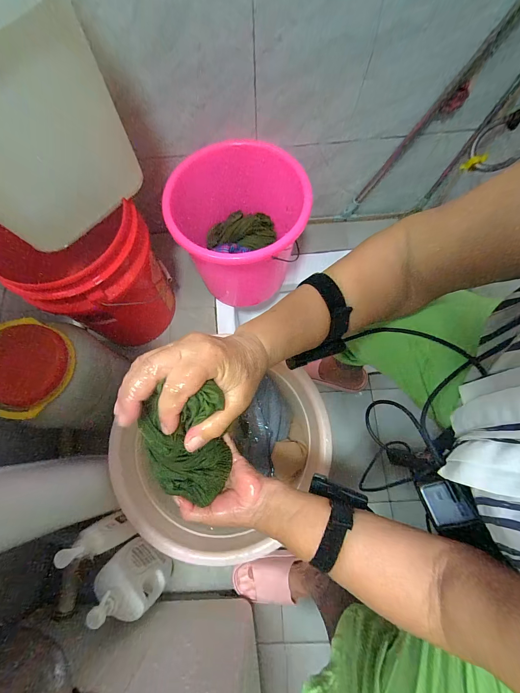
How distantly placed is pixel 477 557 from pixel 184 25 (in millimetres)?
879

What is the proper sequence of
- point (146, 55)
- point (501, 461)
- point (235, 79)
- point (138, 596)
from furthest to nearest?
point (235, 79), point (146, 55), point (138, 596), point (501, 461)

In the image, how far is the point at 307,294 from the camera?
11.91 inches

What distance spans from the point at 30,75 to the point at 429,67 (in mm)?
756

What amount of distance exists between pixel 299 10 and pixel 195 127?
0.276m

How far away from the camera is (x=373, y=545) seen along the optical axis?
10.66 inches

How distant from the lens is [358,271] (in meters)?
0.308

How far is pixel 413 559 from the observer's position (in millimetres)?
259

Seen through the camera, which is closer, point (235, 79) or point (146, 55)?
point (146, 55)

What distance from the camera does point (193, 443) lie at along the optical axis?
0.221 metres

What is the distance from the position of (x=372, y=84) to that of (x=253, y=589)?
119.5 centimetres

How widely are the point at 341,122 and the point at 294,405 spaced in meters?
0.699

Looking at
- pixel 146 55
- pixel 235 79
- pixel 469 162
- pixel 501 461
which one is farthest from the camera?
pixel 469 162

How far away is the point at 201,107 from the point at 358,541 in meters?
0.848

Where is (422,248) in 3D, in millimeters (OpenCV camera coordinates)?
(153, -89, 279)

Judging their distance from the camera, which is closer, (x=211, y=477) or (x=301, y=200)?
(x=211, y=477)

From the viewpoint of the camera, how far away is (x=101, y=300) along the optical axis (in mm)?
588

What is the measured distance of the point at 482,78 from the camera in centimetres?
66.3

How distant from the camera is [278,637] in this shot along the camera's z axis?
60.7cm

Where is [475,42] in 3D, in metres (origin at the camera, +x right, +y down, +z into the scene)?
(0.430, -0.602, 0.635)

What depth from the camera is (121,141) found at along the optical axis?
20.33 inches

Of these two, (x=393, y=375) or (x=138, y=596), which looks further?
(x=138, y=596)

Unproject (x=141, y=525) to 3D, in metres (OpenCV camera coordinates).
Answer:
(-0.248, 0.376, 0.538)
